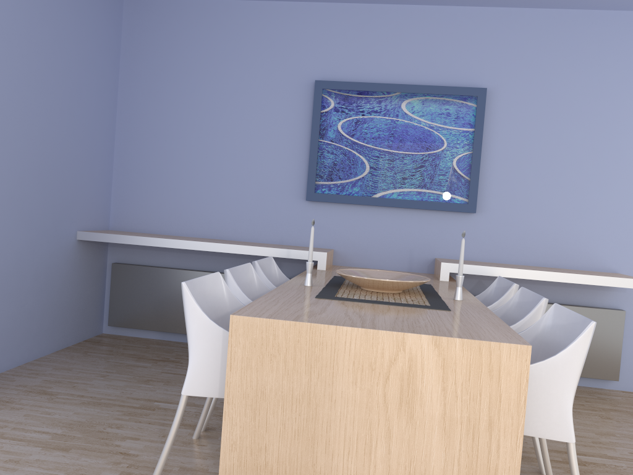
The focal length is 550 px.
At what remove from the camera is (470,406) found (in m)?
1.79

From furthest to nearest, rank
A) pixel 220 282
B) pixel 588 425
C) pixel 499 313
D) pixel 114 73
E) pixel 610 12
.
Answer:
pixel 114 73 > pixel 610 12 > pixel 588 425 > pixel 499 313 > pixel 220 282

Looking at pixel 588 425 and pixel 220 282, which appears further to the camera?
pixel 588 425

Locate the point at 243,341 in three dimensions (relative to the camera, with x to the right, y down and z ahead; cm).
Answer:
(-25, 36, 189)

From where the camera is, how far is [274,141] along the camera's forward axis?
423cm

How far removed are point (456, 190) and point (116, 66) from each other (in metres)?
2.81

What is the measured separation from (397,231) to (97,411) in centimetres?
237

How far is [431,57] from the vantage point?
4.06 meters

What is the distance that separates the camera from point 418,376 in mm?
1813

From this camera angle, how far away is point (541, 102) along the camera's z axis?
13.0ft

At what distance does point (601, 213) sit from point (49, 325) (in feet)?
12.9

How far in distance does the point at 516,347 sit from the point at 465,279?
2.34m

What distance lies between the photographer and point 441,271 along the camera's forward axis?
11.9 feet

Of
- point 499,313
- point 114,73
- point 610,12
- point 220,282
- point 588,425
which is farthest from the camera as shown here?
point 114,73

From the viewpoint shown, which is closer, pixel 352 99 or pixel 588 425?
pixel 588 425

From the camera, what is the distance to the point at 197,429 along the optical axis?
255 centimetres

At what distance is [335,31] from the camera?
13.6 ft

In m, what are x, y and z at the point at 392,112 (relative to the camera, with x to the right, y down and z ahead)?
(0.56, -0.92, 4.04)

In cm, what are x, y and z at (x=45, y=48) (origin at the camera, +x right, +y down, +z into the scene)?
(-170, -119, 345)

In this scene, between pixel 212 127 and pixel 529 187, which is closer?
pixel 529 187

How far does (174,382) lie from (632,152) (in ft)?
11.5

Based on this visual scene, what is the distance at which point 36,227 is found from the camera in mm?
3506

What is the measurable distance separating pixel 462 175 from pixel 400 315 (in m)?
2.12
